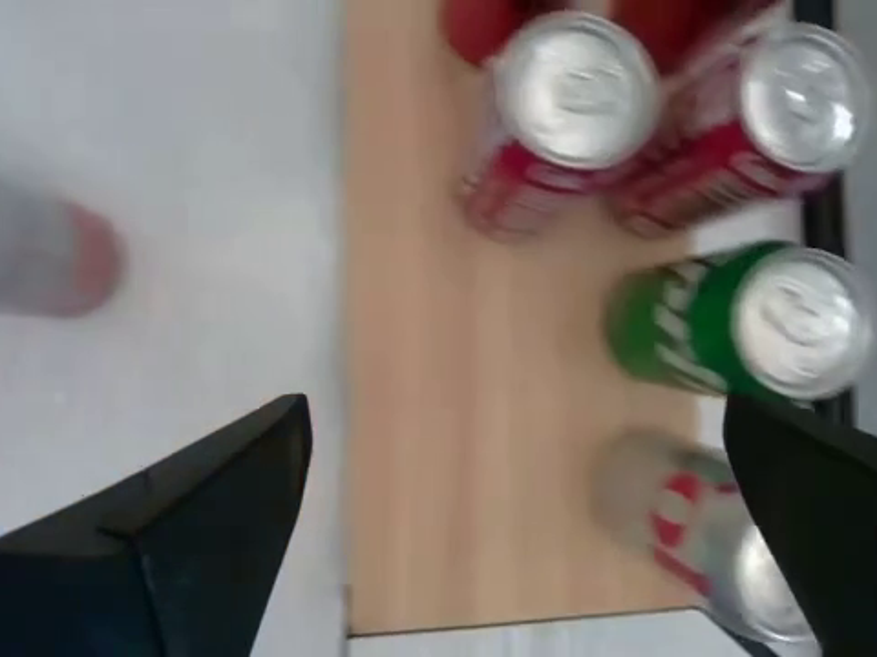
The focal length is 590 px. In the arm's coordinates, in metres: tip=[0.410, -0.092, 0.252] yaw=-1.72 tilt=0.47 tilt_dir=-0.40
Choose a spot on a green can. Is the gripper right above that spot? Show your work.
Green can: at (746, 320)
Where the gripper would land: (431, 400)
Gap right in the picture ≈ 0.111 m
Gap up in the picture ≈ 0.034 m
Picture right, in the arm's axes = (cos(yaw), sin(yaw)) = (cos(-1.72), sin(-1.72)) = (-0.149, -0.989)
Picture up, in the arm's axes = (-sin(yaw), cos(yaw)) = (0.989, -0.149)
Move = gap right * picture right + gap up * picture up = 0.111 * (-0.149, -0.989) + 0.034 * (0.989, -0.149) = (0.017, -0.115) m
Target = tip + move = (0.410, -0.092) + (0.017, -0.115) = (0.427, -0.207) m
Length of the move = sqrt(0.017^2 + (-0.115)^2) = 0.116 m
Lined up (within 0.02 m)? 0.116 >= 0.02, so no
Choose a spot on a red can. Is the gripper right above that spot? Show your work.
Red can: at (766, 119)
Where the gripper would land: (431, 400)
Gap right in the picture ≈ 0.119 m
Gap up in the picture ≈ 0.112 m
Picture right, in the arm's axes = (cos(yaw), sin(yaw)) = (cos(-1.72), sin(-1.72)) = (-0.149, -0.989)
Picture up, in the arm's axes = (-sin(yaw), cos(yaw)) = (0.989, -0.149)
Move = gap right * picture right + gap up * picture up = 0.119 * (-0.149, -0.989) + 0.112 * (0.989, -0.149) = (0.093, -0.134) m
Target = tip + move = (0.410, -0.092) + (0.093, -0.134) = (0.503, -0.226) m
Length of the move = sqrt(0.093^2 + (-0.134)^2) = 0.163 m
Lined up (within 0.02 m)? 0.163 >= 0.02, so no
